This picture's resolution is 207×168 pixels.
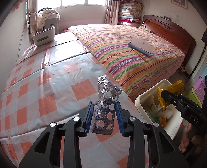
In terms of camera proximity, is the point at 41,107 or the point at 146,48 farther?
the point at 146,48

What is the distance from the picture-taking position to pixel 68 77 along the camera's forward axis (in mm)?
238

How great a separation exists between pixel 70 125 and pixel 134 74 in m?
0.28

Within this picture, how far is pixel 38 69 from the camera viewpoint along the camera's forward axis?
25.7 centimetres

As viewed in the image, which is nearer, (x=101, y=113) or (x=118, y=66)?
(x=101, y=113)

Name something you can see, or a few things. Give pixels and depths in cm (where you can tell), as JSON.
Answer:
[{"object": "crumpled blister pack", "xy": [106, 103], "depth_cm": 11.3}, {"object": "bed", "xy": [123, 45], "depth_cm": 42.1}, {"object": "bin", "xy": [141, 102]}]

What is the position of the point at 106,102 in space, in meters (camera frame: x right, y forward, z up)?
(0.005, 0.114, -0.025)

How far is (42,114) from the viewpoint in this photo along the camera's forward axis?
0.15 meters

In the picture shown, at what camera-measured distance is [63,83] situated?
219 mm

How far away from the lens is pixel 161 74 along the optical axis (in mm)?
476

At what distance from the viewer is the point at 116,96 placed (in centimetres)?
12.3

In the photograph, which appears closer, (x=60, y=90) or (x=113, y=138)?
(x=113, y=138)

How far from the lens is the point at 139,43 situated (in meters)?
0.40

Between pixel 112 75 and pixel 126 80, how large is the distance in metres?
0.06

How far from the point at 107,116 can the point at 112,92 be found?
3.7 cm

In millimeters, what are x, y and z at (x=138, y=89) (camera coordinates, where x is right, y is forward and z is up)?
(149, 323, -21)

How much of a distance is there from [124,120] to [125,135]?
0.02m

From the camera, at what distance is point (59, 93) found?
0.638 ft
